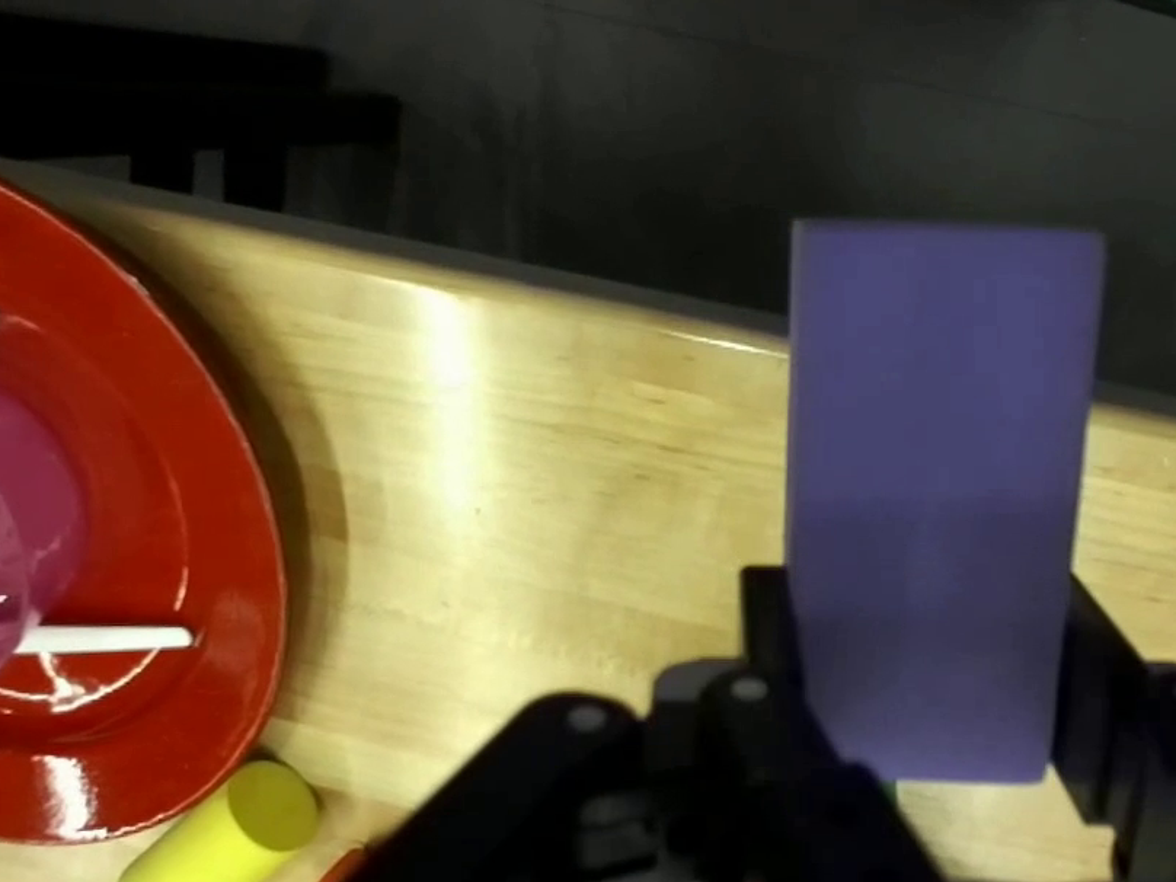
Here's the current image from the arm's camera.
Q1. In this image, is the purple block at (946, 310) narrower than 3.4 inches? True or false?
A1. true

Q2. What's the biggest dimension of the purple block at (946, 310) in inches?
A2. 2.9

